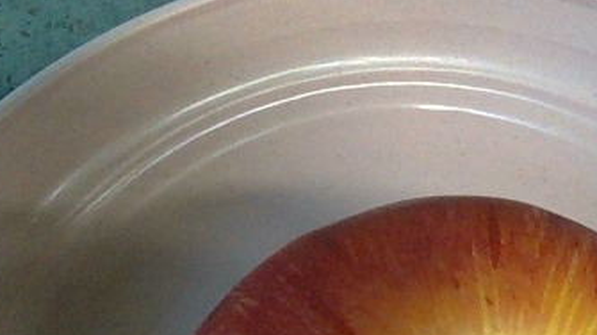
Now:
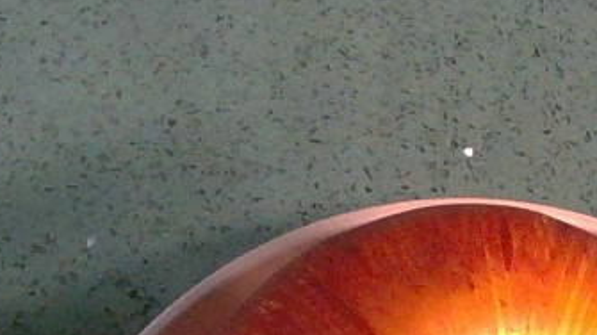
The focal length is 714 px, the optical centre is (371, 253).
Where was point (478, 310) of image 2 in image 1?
moved
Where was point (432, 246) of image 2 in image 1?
moved
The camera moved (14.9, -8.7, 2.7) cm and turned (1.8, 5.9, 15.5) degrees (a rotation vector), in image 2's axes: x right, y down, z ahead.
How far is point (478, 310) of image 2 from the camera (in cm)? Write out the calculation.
In image 1: it moved, so can't triangulate
Estimated depth ≈ 7.2 cm
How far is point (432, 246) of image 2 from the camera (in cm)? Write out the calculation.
In image 1: it moved, so can't triangulate
Estimated depth ≈ 7.7 cm
